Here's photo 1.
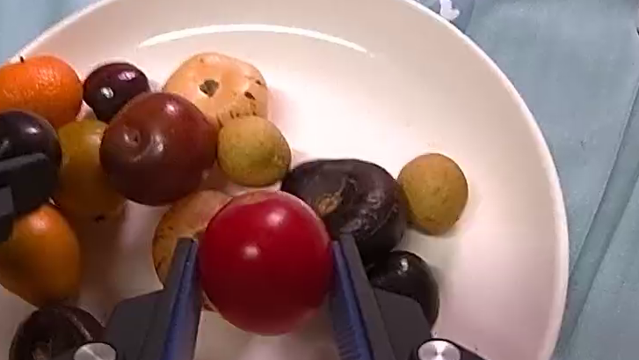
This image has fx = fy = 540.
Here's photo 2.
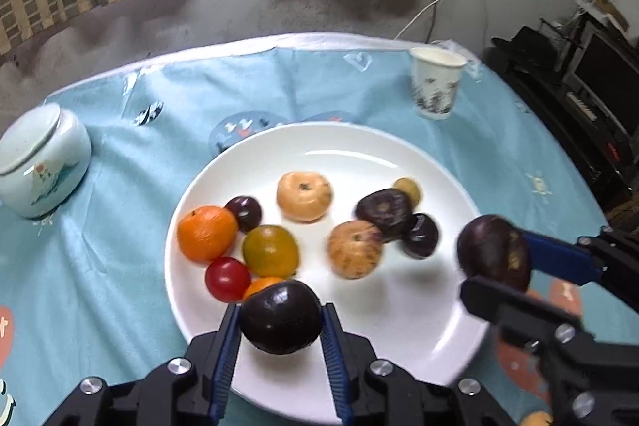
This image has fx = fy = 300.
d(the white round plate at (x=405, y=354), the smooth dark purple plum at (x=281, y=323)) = 131 mm
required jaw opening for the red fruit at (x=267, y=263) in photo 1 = 29 mm
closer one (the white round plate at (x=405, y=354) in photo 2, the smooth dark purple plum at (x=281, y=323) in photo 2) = the smooth dark purple plum
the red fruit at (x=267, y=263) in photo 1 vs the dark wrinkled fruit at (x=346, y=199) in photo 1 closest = the red fruit
